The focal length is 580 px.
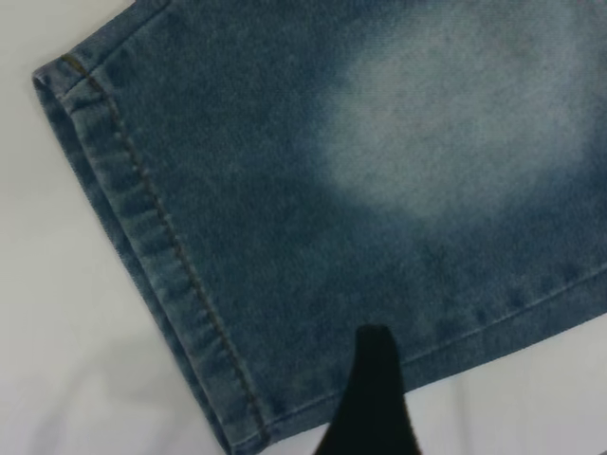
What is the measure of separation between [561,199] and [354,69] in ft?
0.313

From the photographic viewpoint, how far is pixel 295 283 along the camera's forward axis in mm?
216

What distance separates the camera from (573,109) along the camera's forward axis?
22.3 centimetres

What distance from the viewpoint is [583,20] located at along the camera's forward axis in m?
0.218

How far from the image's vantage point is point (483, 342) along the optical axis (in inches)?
8.86

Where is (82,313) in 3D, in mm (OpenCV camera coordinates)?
(-77, 27, 199)

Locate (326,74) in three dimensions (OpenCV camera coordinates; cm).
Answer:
(0.6, -5.7, 21.0)

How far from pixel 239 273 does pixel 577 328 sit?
14.1 centimetres

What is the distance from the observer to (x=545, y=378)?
9.49 inches

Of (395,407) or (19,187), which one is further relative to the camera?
(19,187)

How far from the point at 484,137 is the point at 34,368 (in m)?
0.179

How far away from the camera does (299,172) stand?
0.213 metres

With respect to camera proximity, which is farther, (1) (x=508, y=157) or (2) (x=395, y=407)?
(1) (x=508, y=157)

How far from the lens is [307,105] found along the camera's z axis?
0.691 feet

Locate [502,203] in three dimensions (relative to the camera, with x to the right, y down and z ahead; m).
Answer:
(0.074, -0.012, 0.224)

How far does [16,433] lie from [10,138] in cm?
9.9

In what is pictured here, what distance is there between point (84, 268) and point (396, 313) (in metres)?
0.113

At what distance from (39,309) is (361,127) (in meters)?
0.128

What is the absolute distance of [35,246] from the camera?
197 mm

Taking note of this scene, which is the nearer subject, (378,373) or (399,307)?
(378,373)

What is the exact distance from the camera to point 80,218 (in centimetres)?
20.0
